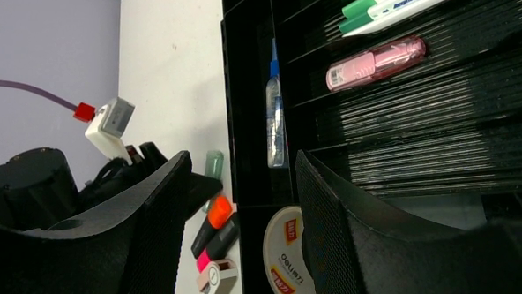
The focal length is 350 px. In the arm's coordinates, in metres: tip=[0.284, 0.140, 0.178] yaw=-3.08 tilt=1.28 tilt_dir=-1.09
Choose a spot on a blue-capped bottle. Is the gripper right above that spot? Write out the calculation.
Blue-capped bottle: at (273, 101)
Where the gripper would land: (432, 158)
Gap right in the picture ≈ -0.132 m
Gap up in the picture ≈ 0.060 m
Picture right, in the arm's axes = (cos(yaw), sin(yaw)) = (cos(-3.08), sin(-3.08)) = (-0.998, -0.062)
Picture up, in the arm's axes = (-sin(yaw), cos(yaw)) = (0.062, -0.998)
Move = gap right · picture right + gap up · picture up = -0.132 · (-0.998, -0.062) + 0.060 · (0.062, -0.998) = (0.135, -0.052) m
New position = tip + move = (0.284, 0.140) + (0.135, -0.052) = (0.419, 0.088) m
Distance to move = √(0.135² + (-0.052)²) = 0.145 m
Lined up (within 0.02 m)? 0.145 ≥ 0.02, so no
